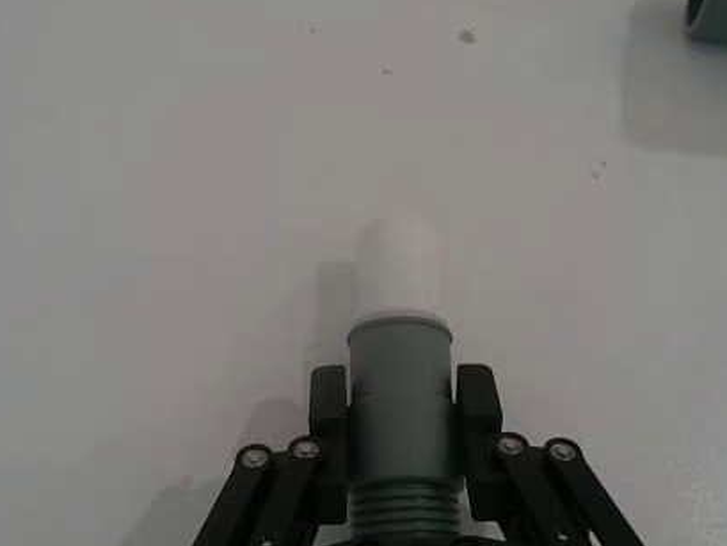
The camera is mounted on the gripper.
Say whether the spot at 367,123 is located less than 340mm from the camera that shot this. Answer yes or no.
Yes
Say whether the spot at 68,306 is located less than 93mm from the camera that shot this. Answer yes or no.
No
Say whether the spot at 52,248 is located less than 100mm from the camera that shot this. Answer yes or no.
No
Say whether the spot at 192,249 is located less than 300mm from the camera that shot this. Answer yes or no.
Yes
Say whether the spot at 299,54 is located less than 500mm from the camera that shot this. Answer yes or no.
Yes
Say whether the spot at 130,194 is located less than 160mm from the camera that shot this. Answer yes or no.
No
